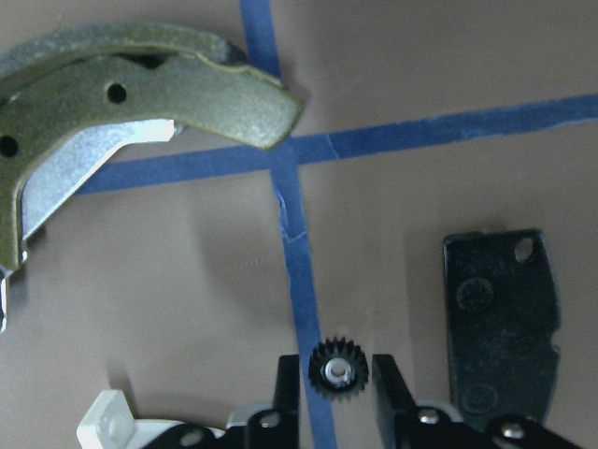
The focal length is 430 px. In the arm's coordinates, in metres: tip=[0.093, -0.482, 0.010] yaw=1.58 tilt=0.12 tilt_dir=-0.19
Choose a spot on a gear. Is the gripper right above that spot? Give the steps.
Gear: at (339, 371)
Going straight down, the gripper lands at: (335, 381)
Offset right in the image ≈ 0.001 m
Offset up in the image ≈ 0.002 m
Image right, in the arm's axes = (cos(yaw), sin(yaw)) = (cos(1.58), sin(1.58)) = (-0.009, 1.000)
Image up, in the arm's axes = (-sin(yaw), cos(yaw)) = (-1.000, -0.009)
Move = offset right · image right + offset up · image up = 0.001 · (-0.009, 1.000) + 0.002 · (-1.000, -0.009) = (-0.002, 0.001) m
Goal = tip + move = (0.093, -0.482) + (-0.002, 0.001) = (0.091, -0.481) m
Distance to move = √((-0.002)² + 0.001²) = 0.002 m
Lined up (within 0.02 m)? 0.002 < 0.02, so yes
